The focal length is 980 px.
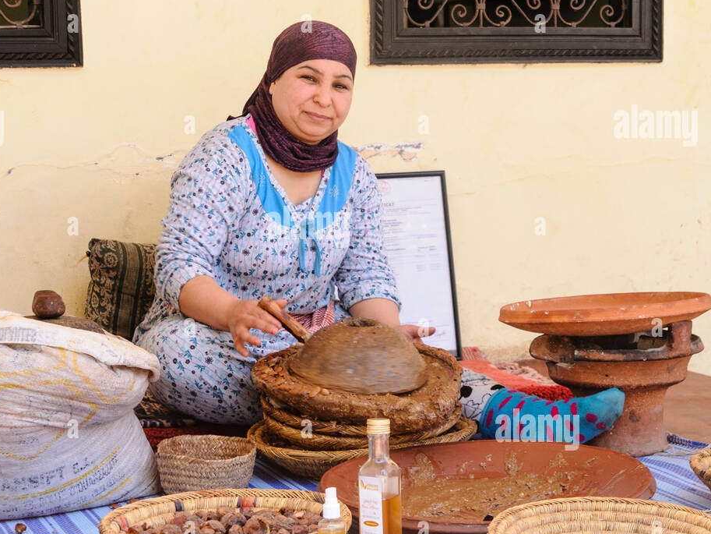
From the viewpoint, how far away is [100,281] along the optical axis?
371 cm

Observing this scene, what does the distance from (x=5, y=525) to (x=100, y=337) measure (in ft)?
1.72

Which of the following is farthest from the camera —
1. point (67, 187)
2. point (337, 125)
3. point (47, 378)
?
point (67, 187)

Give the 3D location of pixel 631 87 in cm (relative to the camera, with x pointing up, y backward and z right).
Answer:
(81, -449, 125)

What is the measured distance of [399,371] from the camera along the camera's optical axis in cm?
272

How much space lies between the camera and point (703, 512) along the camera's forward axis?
2013mm

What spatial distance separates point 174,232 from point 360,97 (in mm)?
1425

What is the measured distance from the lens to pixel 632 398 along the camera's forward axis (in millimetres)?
3070

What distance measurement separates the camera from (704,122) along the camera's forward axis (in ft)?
15.0

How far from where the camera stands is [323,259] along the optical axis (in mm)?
3331

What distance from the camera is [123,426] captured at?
8.70 feet

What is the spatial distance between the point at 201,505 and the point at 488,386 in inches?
48.9

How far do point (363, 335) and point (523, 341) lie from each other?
1941mm

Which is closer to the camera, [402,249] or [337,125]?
[337,125]

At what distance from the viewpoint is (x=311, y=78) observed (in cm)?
323

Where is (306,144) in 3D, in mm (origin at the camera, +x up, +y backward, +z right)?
(411, -3293, -165)

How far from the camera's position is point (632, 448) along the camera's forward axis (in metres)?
3.08

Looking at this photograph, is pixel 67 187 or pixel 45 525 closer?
pixel 45 525

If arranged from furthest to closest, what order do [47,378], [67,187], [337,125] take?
[67,187] > [337,125] > [47,378]

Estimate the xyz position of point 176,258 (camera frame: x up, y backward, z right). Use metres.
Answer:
(0.03, -3.03, -0.56)

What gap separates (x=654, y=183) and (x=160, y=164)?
7.32 ft

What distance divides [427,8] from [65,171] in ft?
5.58

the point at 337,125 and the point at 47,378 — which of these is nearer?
the point at 47,378
